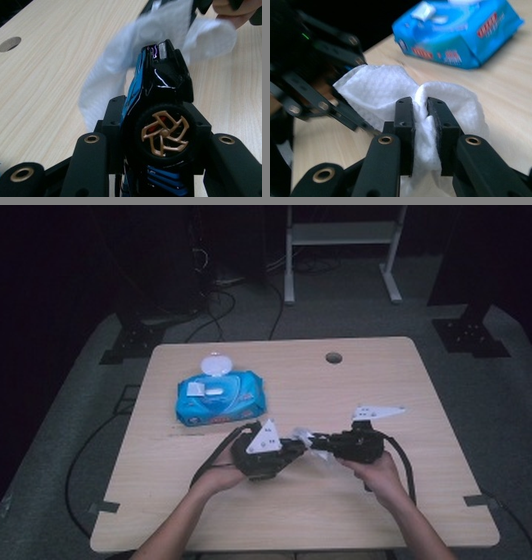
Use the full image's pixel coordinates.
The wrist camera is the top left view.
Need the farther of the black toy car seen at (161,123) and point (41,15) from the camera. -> point (41,15)
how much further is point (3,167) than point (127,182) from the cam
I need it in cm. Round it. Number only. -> 12
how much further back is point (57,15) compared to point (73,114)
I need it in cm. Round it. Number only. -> 17
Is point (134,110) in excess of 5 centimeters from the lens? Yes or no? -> yes
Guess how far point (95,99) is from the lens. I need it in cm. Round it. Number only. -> 13
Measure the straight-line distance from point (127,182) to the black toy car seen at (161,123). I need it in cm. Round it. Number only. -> 3
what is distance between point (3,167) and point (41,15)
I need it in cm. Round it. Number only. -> 35
